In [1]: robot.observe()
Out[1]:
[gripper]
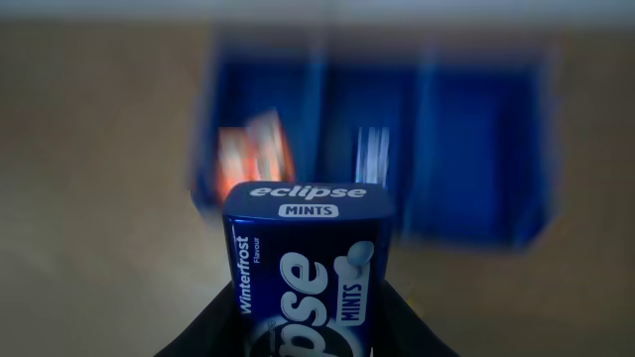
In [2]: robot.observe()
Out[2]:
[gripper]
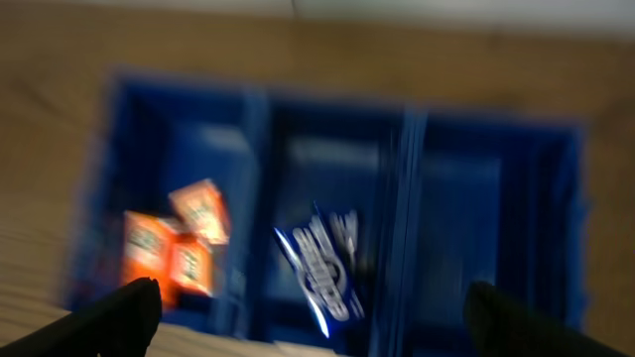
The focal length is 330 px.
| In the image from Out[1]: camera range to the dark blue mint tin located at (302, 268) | 65mm |
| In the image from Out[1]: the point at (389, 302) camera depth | 71mm |
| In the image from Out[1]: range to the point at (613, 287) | 320mm |
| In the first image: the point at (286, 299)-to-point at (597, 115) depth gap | 307mm |
